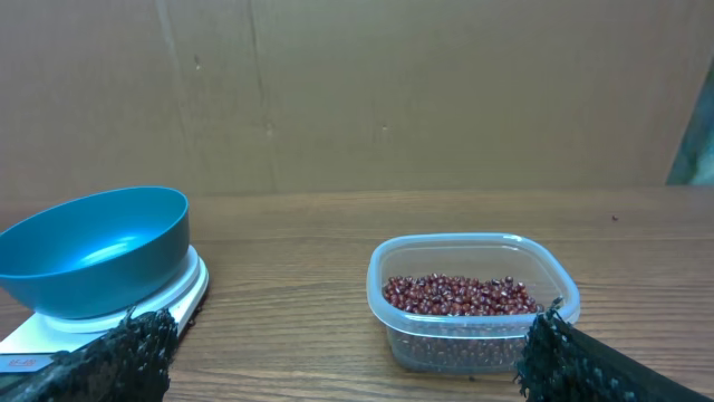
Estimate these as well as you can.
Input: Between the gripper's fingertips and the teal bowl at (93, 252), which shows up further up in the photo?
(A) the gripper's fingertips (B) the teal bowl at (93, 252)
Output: B
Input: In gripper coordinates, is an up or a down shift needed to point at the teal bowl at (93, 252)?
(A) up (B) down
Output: B
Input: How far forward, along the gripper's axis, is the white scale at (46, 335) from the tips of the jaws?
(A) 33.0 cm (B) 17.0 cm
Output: B
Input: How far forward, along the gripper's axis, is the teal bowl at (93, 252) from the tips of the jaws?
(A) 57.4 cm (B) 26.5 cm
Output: B
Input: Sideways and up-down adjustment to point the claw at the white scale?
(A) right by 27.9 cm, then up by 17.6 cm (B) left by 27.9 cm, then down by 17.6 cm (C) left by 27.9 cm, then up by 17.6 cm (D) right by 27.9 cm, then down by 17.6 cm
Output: B
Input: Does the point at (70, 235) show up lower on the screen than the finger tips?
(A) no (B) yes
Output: A
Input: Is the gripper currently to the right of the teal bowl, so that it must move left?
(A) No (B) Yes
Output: B
